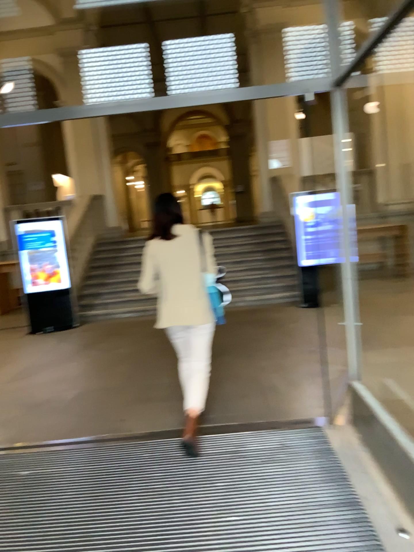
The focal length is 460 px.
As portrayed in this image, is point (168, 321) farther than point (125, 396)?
No

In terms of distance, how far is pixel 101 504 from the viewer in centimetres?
258

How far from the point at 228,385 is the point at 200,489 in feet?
5.20

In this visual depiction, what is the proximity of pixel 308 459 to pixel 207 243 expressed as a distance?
59.9 inches

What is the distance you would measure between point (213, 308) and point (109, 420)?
4.43ft

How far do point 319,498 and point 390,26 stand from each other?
2.36m

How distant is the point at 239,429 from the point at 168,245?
55.4 inches

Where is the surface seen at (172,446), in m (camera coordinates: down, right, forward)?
(1.18, -0.24, 3.16)

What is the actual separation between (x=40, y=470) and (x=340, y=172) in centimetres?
283

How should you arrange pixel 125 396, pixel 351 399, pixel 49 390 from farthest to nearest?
1. pixel 49 390
2. pixel 125 396
3. pixel 351 399

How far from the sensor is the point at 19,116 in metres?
3.17

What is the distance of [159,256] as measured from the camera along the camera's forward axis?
3135mm

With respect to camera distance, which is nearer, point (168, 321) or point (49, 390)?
point (168, 321)

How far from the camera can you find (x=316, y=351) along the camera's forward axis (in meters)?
4.90

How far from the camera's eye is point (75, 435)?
11.4 ft

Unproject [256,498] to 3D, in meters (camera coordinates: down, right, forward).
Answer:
(1.21, 0.26, 2.49)

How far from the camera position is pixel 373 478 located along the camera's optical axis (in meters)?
2.52

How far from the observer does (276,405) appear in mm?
3646

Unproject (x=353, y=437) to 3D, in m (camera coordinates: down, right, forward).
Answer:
(1.05, 0.94, 2.97)

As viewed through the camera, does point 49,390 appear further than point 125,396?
Yes

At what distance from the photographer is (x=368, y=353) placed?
445cm

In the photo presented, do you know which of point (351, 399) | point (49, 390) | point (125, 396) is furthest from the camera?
point (49, 390)

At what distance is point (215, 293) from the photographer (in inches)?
125
